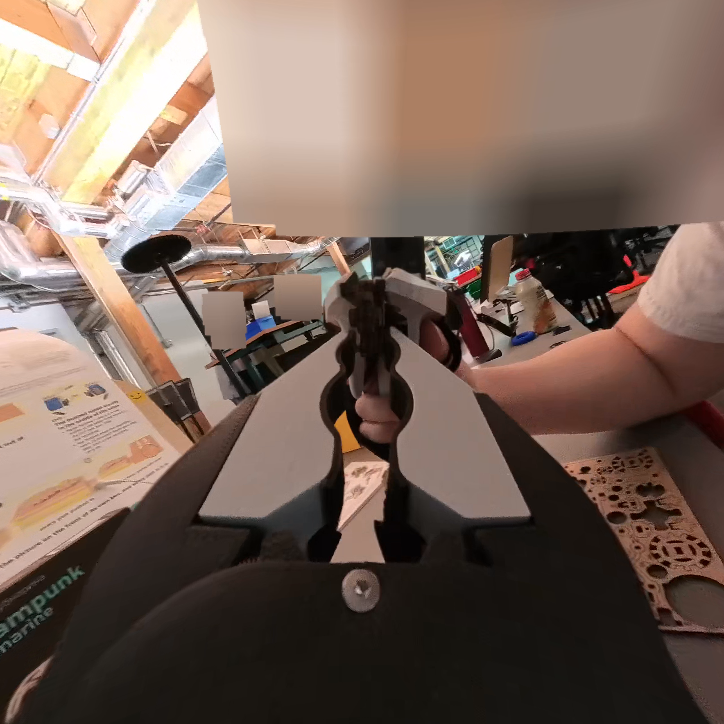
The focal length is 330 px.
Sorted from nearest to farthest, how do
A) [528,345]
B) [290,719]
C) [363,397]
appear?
[290,719] < [363,397] < [528,345]

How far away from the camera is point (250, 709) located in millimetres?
40

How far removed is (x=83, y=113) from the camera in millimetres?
2287

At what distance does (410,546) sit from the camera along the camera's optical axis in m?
0.29

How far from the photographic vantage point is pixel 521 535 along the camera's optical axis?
0.06 meters

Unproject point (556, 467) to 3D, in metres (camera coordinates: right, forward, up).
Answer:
(0.044, 0.073, -0.024)

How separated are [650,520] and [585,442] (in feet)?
0.40

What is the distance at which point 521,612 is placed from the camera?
4.7cm

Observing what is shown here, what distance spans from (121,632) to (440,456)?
62mm

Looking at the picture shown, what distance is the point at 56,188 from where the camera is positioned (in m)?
2.67

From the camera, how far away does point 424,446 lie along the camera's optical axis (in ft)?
0.26

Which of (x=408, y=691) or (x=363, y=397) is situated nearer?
(x=408, y=691)

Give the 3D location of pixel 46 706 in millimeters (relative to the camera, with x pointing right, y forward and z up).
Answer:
(-41, 44, -45)

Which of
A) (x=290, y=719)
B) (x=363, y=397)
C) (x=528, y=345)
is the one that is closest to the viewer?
(x=290, y=719)

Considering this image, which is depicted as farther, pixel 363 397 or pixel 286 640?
pixel 363 397

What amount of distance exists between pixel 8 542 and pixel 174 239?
2040 millimetres

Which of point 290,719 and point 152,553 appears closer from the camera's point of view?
point 290,719

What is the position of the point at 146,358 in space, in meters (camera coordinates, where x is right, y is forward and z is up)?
(-1.869, 2.939, 0.030)

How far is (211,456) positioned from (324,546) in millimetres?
377

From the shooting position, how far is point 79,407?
0.48 m

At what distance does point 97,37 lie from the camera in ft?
7.04

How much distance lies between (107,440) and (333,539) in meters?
0.35

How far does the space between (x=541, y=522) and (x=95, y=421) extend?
590mm
